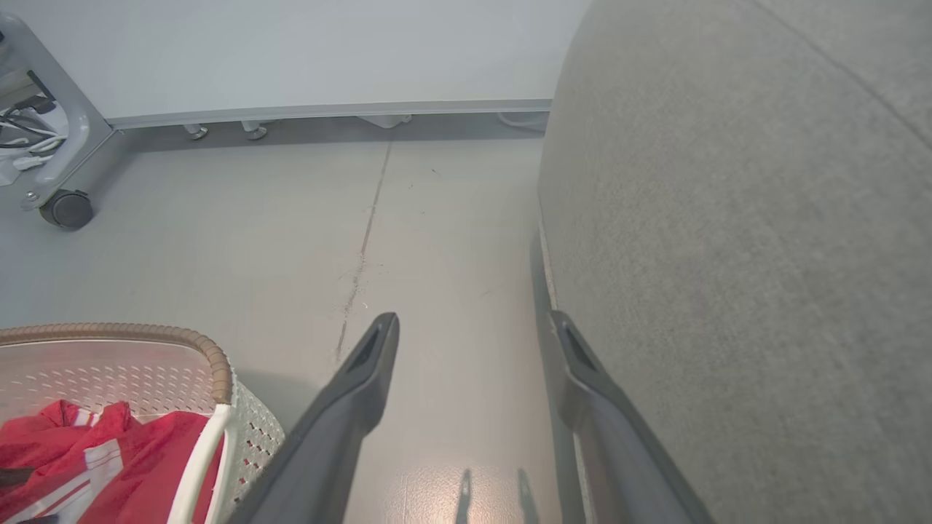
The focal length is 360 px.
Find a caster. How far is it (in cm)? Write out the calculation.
Pixel: (66, 212)
Opposite edges: (64, 228), (67, 190)
Size in pixels = sqrt((67 - 64)^2 + (228 - 190)^2) = 38 px
True size ≈ 5.9 cm
Depth = focal length * true size / size in pixels = 360 * 5.9 / 38 = 55.9 cm
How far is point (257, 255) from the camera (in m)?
0.516
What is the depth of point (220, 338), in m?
0.438
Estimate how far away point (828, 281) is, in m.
0.089
